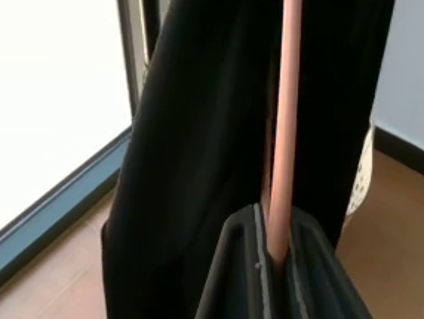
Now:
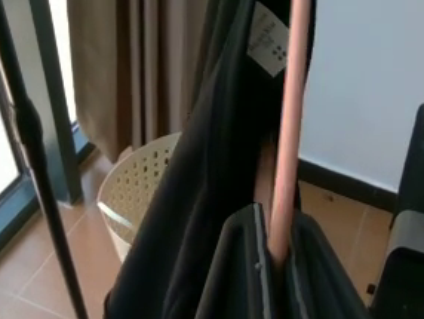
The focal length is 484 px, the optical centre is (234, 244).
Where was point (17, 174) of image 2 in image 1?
[130, 122]
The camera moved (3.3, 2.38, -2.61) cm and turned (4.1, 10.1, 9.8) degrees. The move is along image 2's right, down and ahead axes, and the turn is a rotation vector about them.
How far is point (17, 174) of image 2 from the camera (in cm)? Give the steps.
Match in image 1: (130, 122)
Lens distortion: small
Without the rotation = (130, 122) rotated by (-4.1, -10.1, -9.8) degrees = (21, 180)
Shift in y = 180 - 174 = 6 px, too small to triangulate
Depth ≈ 167.3 cm
